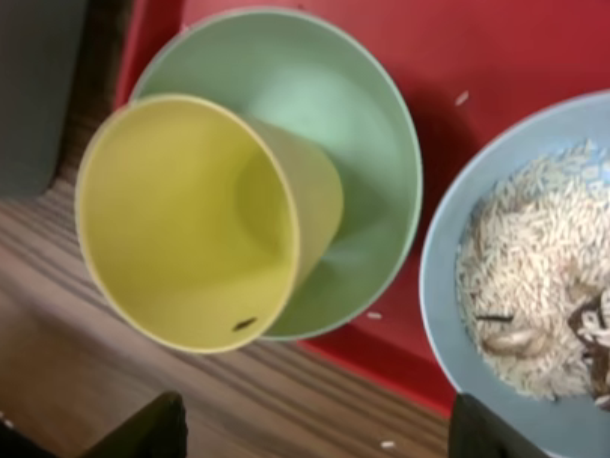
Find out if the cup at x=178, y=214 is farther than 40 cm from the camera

no

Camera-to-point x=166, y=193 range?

about 17.3 cm

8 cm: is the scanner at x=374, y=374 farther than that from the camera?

can't see any scanner

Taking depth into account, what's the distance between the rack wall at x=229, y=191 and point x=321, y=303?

not in this picture

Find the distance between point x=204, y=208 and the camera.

about 18.9 cm

